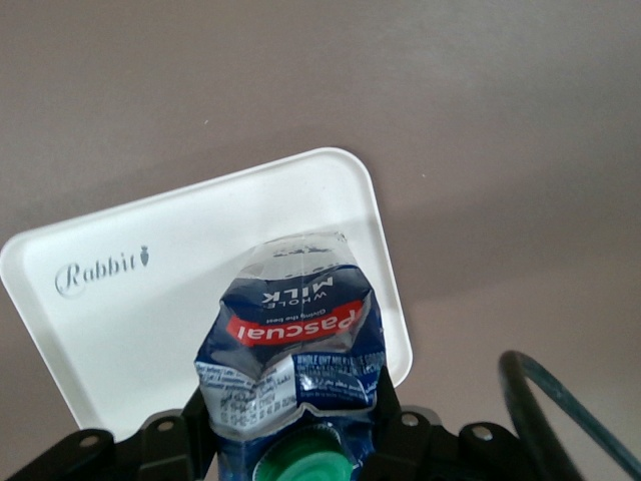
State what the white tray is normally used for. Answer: Holding or carrying items
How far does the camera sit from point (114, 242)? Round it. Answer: 31cm
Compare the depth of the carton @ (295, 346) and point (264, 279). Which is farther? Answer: point (264, 279)
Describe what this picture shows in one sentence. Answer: A black gripper holds a crumpled blue Pascual whole milk container with a green cap over a white tray marked "Rabbit" on a plain brownish-grey surface.
